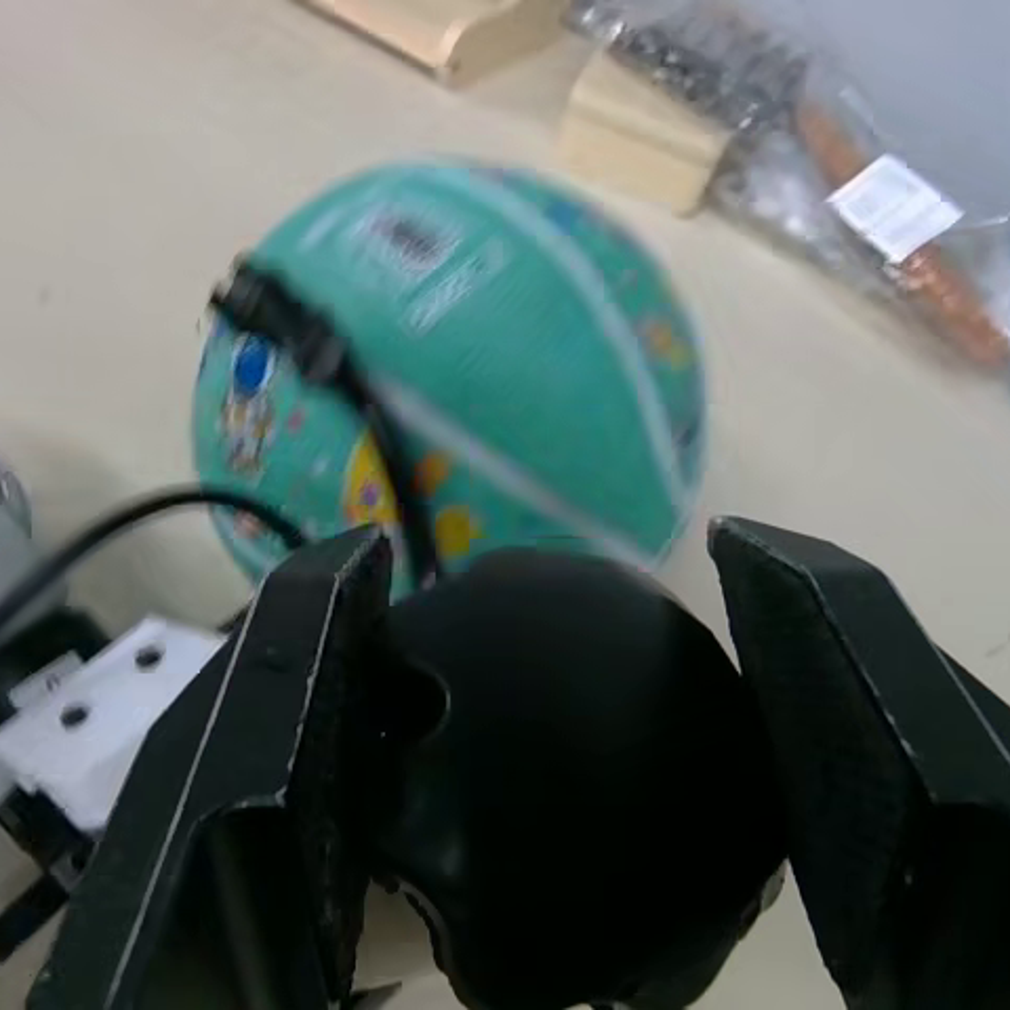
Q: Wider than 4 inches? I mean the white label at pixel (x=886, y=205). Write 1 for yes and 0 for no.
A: 0
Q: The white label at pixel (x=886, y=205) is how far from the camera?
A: 50 centimeters
